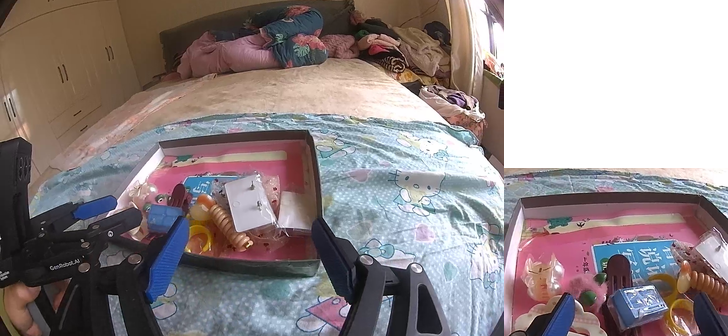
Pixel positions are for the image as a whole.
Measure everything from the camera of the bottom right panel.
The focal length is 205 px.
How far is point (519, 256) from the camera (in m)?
0.22
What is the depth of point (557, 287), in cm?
17.5
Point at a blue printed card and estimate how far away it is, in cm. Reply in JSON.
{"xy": [633, 253], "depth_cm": 25.3}
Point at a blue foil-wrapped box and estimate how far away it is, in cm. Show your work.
Pixel: (638, 306)
Opposite edges: (630, 287), (644, 324)
Size in pixels = sqrt((644 - 630)**2 + (324 - 287)**2) = 40 px
Physical size ~ 3.3 cm
Distance = focal length * physical size / size in pixels = 205 * 3.3 / 40 = 16.9 cm
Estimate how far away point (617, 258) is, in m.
0.21
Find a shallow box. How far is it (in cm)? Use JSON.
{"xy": [509, 267], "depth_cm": 18.7}
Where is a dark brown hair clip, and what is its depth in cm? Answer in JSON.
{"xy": [619, 273], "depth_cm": 20.2}
